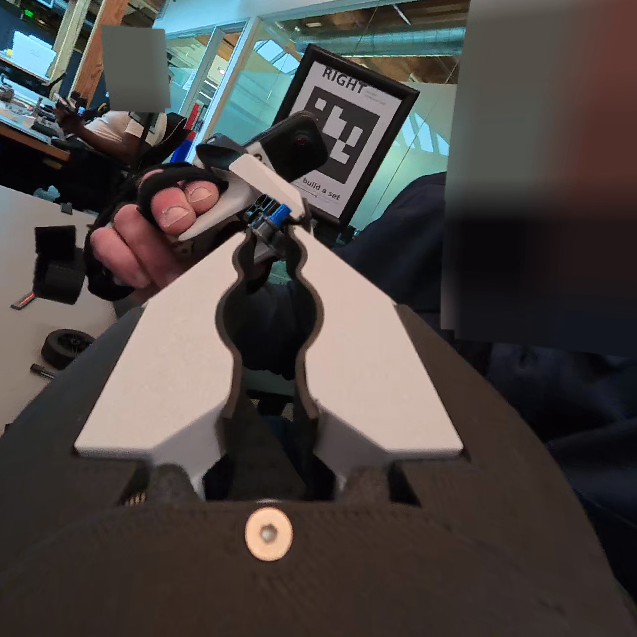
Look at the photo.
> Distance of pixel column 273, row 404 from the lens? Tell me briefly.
The camera sees pixel column 273, row 404 at a depth of 26.3 inches.
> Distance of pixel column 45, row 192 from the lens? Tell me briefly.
The camera sees pixel column 45, row 192 at a depth of 88.5 inches.
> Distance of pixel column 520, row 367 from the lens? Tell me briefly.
The camera sees pixel column 520, row 367 at a depth of 12.7 inches.
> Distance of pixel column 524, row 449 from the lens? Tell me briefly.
The camera sees pixel column 524, row 449 at a depth of 2.8 inches.
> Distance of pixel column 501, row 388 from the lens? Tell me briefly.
The camera sees pixel column 501, row 388 at a depth of 12.8 inches.
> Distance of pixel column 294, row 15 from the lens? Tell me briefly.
The camera sees pixel column 294, row 15 at a depth of 128.0 inches.
